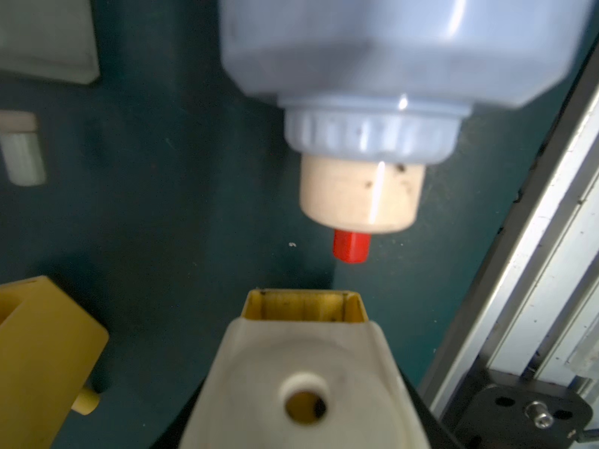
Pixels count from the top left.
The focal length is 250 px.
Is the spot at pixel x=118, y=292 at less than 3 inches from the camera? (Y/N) N.
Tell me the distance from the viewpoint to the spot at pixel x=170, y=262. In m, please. Looks like 0.132 meters.
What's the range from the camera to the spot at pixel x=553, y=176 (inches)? It's about 4.4 inches away.
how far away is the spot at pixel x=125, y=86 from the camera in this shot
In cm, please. Depth: 10.6 centimeters.
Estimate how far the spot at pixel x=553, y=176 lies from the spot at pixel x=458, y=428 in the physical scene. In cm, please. Roughly 14.0 centimeters.
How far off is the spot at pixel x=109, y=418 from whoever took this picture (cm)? It's about 16.9 centimeters away.
